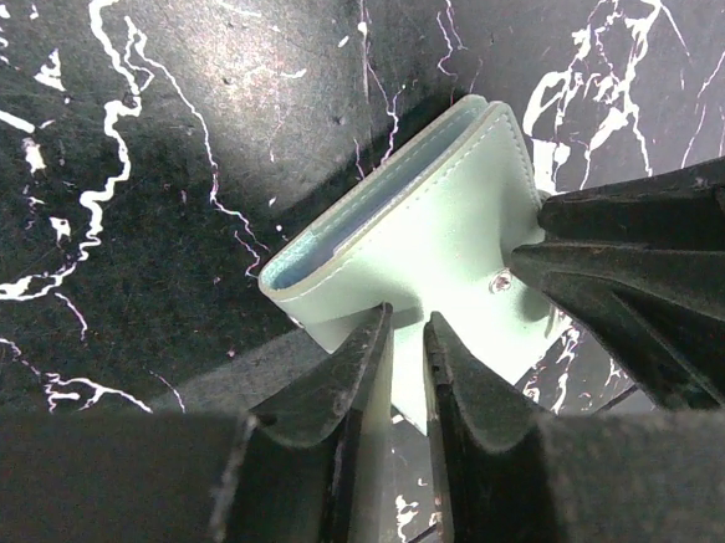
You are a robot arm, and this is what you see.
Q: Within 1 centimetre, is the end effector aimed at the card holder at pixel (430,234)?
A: no
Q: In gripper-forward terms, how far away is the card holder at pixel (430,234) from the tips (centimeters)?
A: 0.9 centimetres
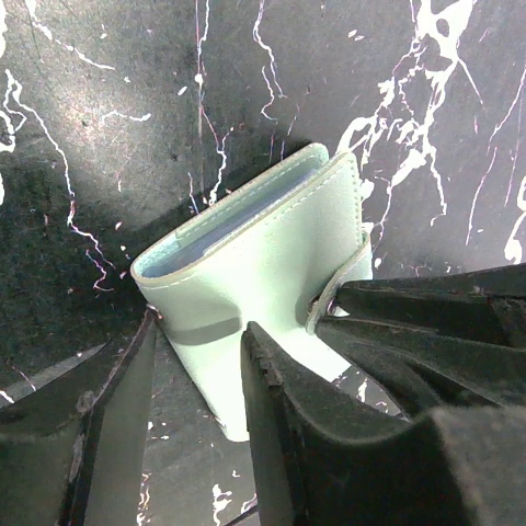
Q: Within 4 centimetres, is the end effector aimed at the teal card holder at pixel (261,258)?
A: yes
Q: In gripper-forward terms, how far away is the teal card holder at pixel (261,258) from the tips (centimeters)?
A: 1.0 centimetres
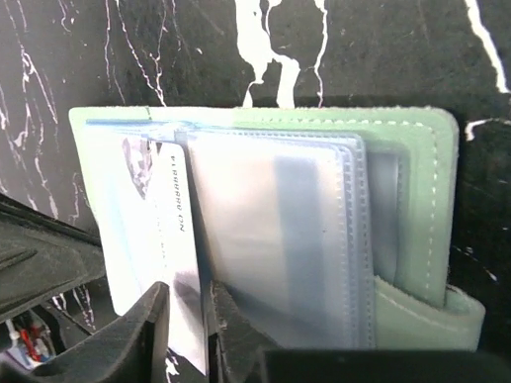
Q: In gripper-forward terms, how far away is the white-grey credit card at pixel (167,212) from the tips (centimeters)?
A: 2.2 centimetres
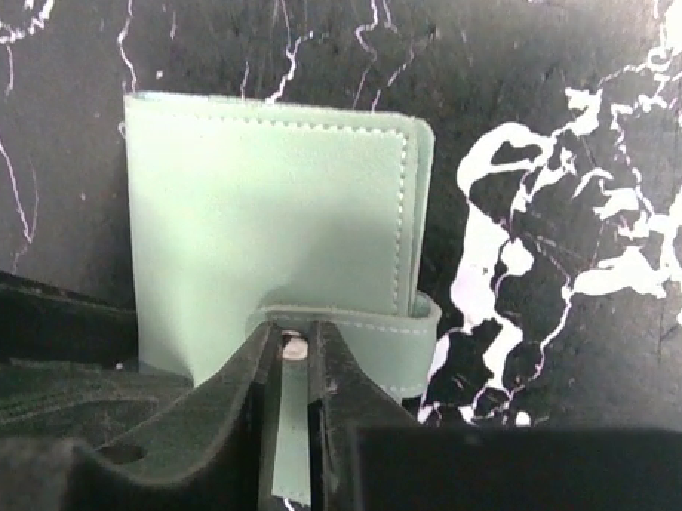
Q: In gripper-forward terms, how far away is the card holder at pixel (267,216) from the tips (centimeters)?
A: 2.4 centimetres
